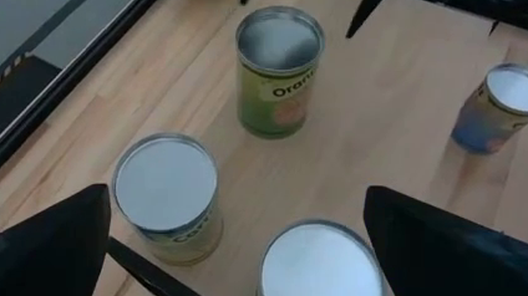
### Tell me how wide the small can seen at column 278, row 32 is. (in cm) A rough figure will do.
6 cm

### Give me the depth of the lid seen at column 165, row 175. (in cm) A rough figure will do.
26 cm

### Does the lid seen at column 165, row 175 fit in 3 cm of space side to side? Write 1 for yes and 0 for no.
0

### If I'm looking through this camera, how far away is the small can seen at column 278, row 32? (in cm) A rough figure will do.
30 cm

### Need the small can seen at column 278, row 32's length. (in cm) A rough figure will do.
11 cm

